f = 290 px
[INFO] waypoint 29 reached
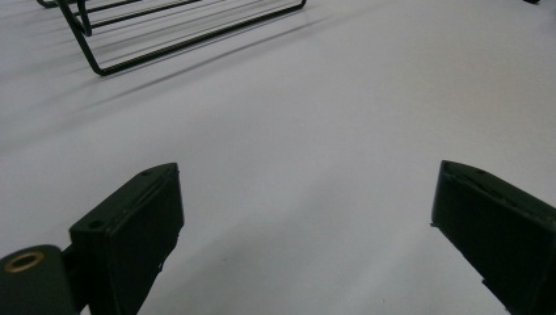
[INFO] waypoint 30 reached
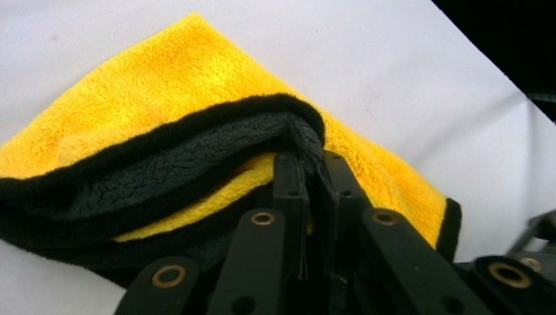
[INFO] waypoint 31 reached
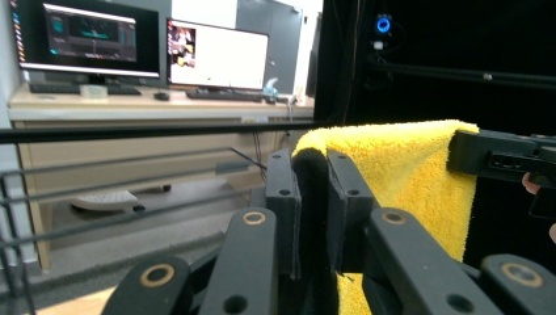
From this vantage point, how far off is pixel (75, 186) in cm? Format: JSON {"value_cm": 122.0}
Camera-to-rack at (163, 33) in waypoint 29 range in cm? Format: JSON {"value_cm": 23.0}
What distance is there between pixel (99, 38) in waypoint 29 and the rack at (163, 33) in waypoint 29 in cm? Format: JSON {"value_cm": 4.7}
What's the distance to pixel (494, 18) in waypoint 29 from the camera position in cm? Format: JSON {"value_cm": 32.3}
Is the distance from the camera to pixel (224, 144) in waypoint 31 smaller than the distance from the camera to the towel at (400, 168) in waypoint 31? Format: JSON {"value": false}
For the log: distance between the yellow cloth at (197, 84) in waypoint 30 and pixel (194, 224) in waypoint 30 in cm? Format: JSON {"value_cm": 8.7}
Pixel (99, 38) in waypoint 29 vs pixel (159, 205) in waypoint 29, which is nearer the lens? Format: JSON {"value": "pixel (159, 205) in waypoint 29"}
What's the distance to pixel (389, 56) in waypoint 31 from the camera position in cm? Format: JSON {"value_cm": 141.2}
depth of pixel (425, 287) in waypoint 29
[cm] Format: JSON {"value_cm": 13.2}
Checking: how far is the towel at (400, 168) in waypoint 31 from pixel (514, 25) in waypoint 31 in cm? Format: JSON {"value_cm": 129.0}
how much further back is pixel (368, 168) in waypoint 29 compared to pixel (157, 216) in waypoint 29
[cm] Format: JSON {"value_cm": 9.4}
